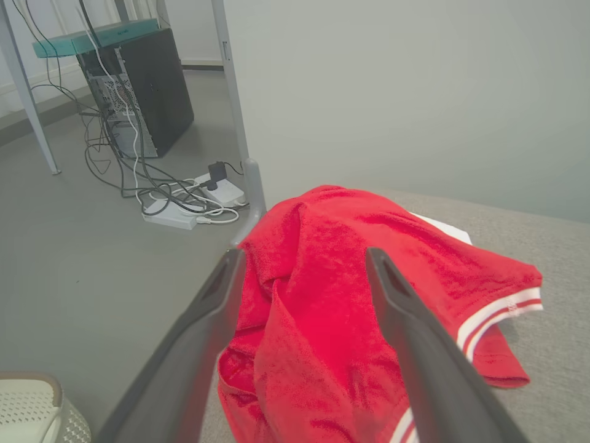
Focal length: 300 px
Which of these is closer to the viewer: the floor seen at <9, 277> or the spot at <248, 114>? The spot at <248, 114>, it seems.
Which of these is closer to the viewer: the spot at <372, 335> or the spot at <407, 80>? The spot at <372, 335>, it seems.
Which of these is closer to the viewer: the spot at <541, 64> or the spot at <389, 224>? The spot at <389, 224>, it seems.
